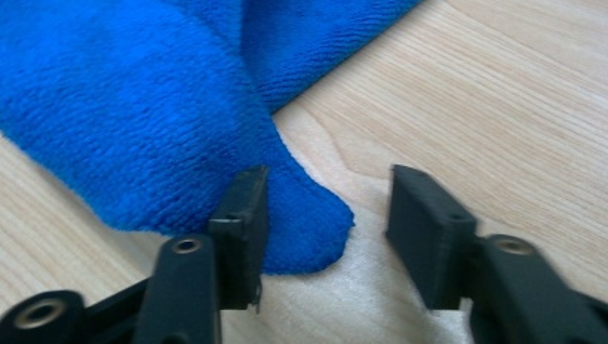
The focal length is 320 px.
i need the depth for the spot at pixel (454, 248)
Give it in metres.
0.069 m
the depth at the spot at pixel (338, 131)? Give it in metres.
0.129 m
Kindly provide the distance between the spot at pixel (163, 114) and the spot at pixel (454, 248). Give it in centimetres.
7.6 cm
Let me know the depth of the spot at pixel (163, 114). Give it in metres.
0.083 m
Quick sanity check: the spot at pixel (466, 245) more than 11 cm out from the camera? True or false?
False
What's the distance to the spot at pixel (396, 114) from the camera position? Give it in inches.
5.2 in
